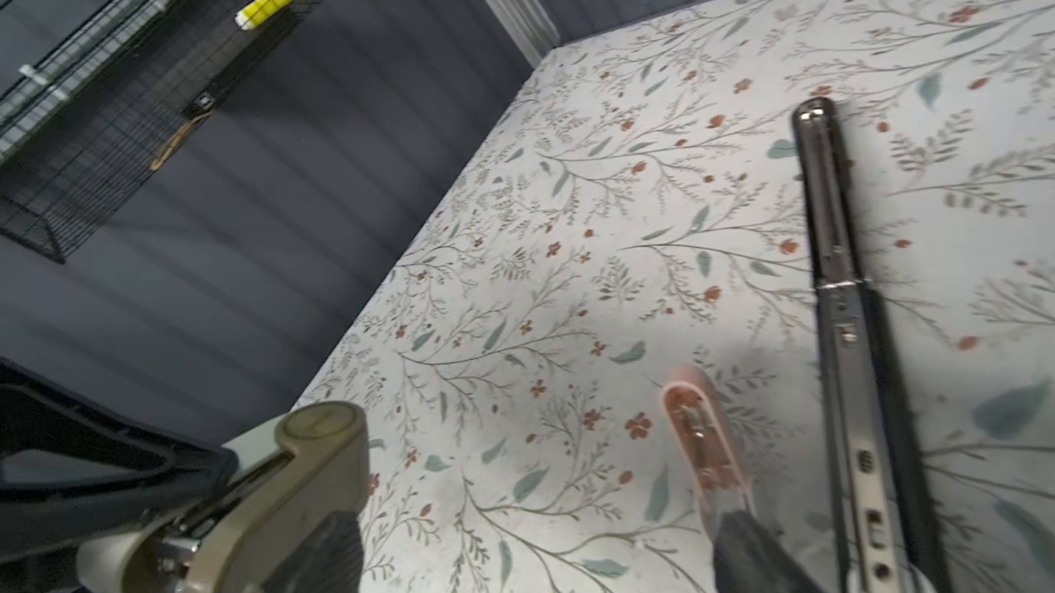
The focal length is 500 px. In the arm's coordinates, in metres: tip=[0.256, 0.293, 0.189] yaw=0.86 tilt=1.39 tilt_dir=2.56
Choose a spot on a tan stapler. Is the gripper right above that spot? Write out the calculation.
Tan stapler: pixel (285, 484)
Going straight down, the gripper lands: below the image
Offset right in the image ~ -0.066 m
Offset up in the image ~ 0.023 m
Image right, in the arm's axes = (cos(yaw), sin(yaw)) = (cos(0.86), sin(0.86)) = (0.652, 0.758)
Image up, in the arm's axes = (-sin(yaw), cos(yaw)) = (-0.758, 0.652)
Move = offset right * image right + offset up * image up = -0.066 * (0.652, 0.758) + 0.023 * (-0.758, 0.652) = (-0.060, -0.035) m
New position = tip + move = (0.256, 0.293) + (-0.060, -0.035) = (0.196, 0.258) m
Length of the move = sqrt((-0.060)**2 + (-0.035)**2) = 0.069 m
Lined up (within 0.02 m)? 0.069 >= 0.02, so no
